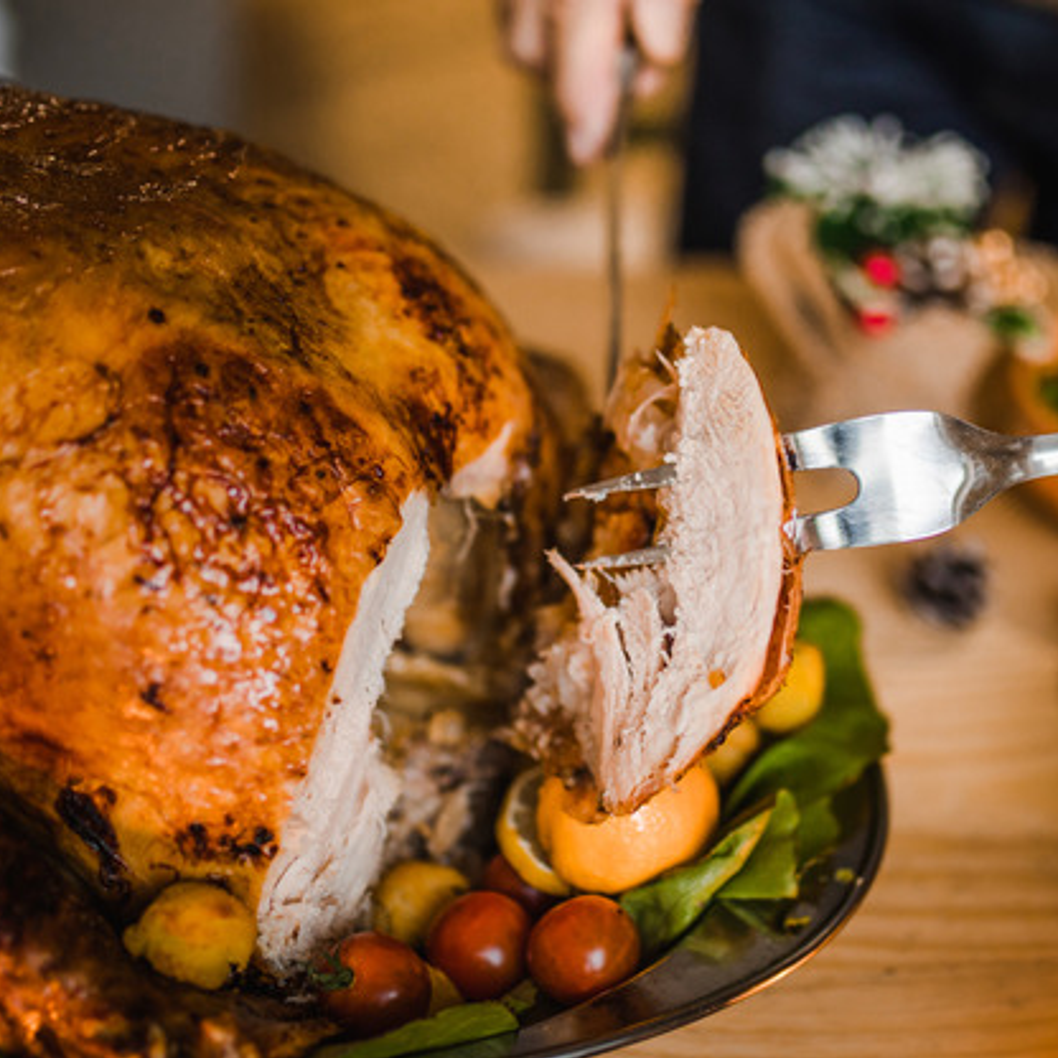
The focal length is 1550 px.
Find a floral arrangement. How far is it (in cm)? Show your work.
Position in the image: (906, 225)
Edges: (794, 143), (1041, 324)
Size in the image = √((1041 - 794)² + (324 - 143)²) = 306 px
Actual size ≈ 11.8 cm
Distance = focal length · actual size / size in the image = 1550 · 11.8 / 306 = 59.8 cm
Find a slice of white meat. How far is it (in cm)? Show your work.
Position in the image: (682, 604)
Edges: (616, 812), (728, 334)
Size in the image = √((728 - 616)² + (812 - 334)²) = 491 px
Actual size ≈ 10.9 cm
Distance = focal length · actual size / size in the image = 1550 · 10.9 / 491 = 34.4 cm
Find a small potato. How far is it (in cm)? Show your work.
Position in the image: (194, 934)
Edges: (125, 929), (253, 939)
Size in the image = √((253 - 125)² + (939 - 929)²) = 128 px
Actual size ≈ 2.6 cm
Distance = focal length · actual size / size in the image = 1550 · 2.6 / 128 = 31.5 cm
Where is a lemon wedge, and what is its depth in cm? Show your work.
Position in the image: (527, 835)
Edges: (515, 779), (540, 891)
Size in the image = √((540 - 515)² + (891 - 779)²) = 115 px
Actual size ≈ 2.9 cm
Distance = focal length · actual size / size in the image = 1550 · 2.9 / 115 = 39.1 cm
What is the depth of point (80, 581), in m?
0.317
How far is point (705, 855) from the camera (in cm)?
38.1
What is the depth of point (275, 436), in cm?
33.3
